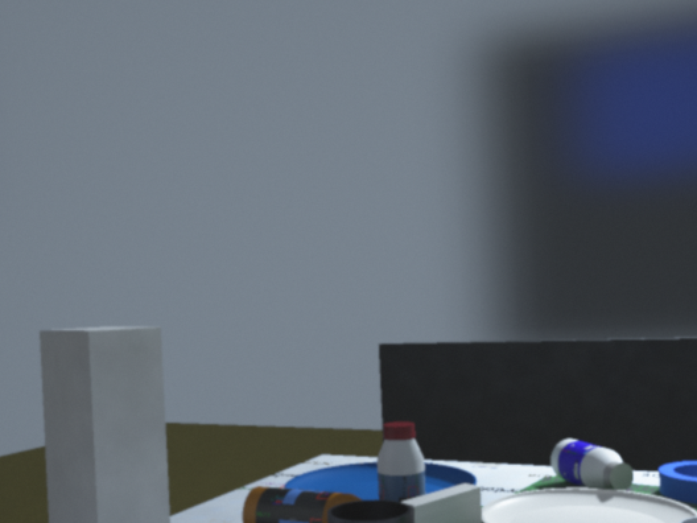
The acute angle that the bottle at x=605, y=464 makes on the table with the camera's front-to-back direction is 16°.
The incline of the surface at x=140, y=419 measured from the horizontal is 90°.
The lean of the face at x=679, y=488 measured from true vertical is 0°.
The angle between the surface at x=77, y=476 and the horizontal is 90°.
